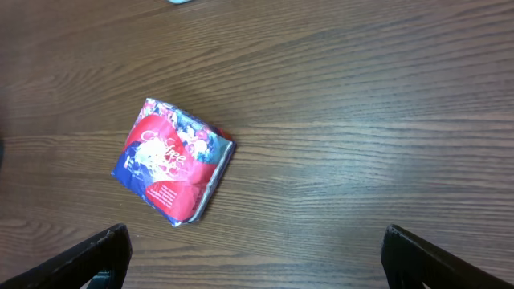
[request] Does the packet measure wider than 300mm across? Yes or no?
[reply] no
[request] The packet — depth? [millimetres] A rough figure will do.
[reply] 309mm
